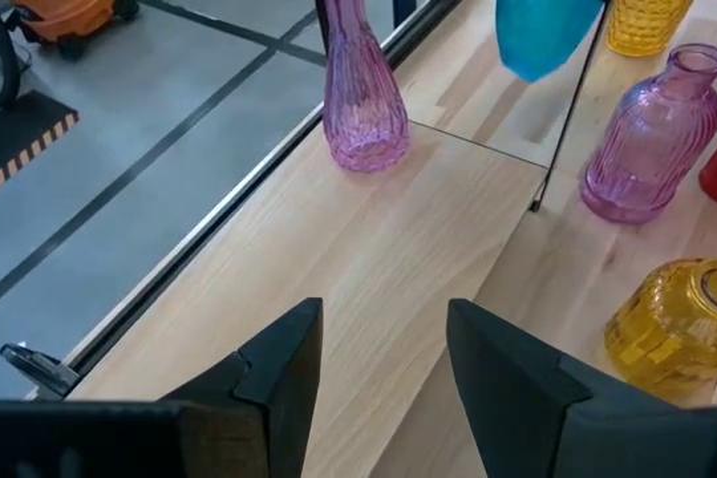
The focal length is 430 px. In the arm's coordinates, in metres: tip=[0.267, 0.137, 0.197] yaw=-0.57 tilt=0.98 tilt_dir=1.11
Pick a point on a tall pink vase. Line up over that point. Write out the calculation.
Tall pink vase: pixel (365, 118)
Going straight down, the gripper lands at: (425, 458)
Gap right in the image ≈ -0.017 m
Gap up in the image ≈ 0.211 m
Image right, in the arm's axes = (cos(yaw), sin(yaw)) = (cos(-0.57), sin(-0.57)) = (0.842, -0.540)
Image up, in the arm's axes = (-sin(yaw), cos(yaw)) = (0.540, 0.842)
Move = gap right × image right + gap up × image up = -0.017 × (0.842, -0.540) + 0.211 × (0.540, 0.842) = (0.100, 0.187) m
Goal = tip + move = (0.267, 0.137) + (0.100, 0.187) = (0.367, 0.324) m
Length of the move = √(0.100² + 0.187²) = 0.212 m
Lined up before the move (within 0.02 m)? 0.212 ≥ 0.02, so no
